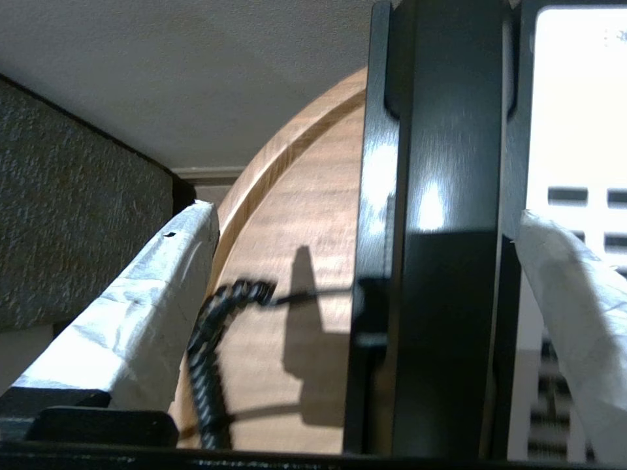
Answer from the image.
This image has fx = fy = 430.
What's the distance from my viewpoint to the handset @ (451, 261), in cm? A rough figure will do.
14 centimeters

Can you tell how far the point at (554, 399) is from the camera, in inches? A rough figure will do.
7 inches

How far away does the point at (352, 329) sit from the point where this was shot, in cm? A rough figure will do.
18 centimeters

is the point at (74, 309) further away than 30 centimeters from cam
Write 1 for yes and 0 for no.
1

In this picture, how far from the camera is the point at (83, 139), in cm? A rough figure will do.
55 centimeters

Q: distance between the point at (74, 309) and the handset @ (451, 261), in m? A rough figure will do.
0.53 meters

